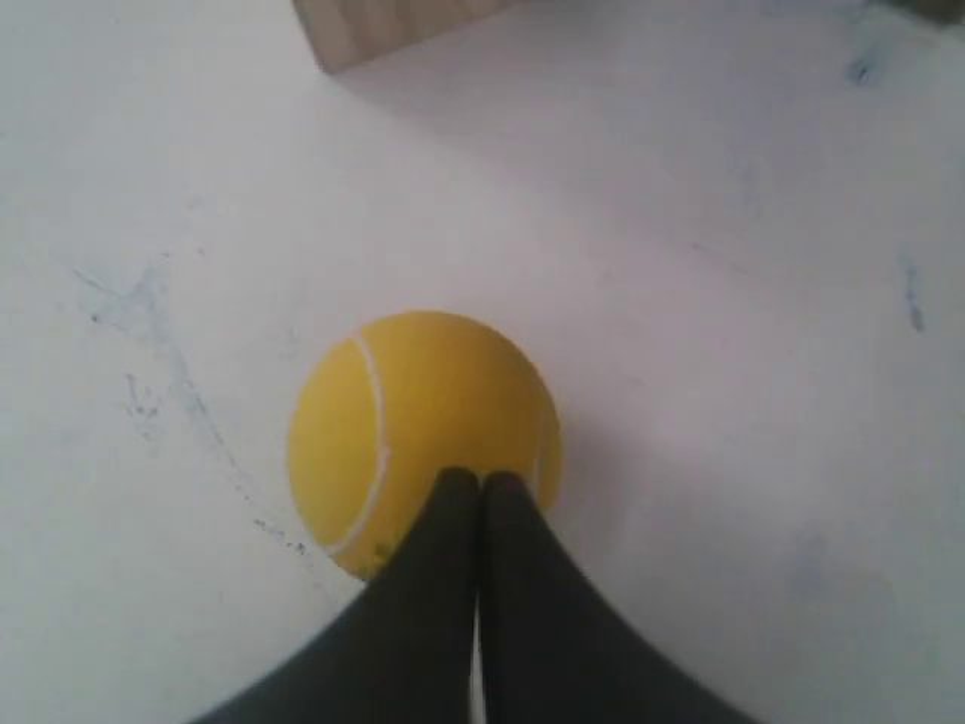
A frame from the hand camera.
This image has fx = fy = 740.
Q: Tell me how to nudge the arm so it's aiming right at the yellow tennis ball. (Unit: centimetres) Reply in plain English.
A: I'd say 0.9 cm to the left and 1.9 cm up.
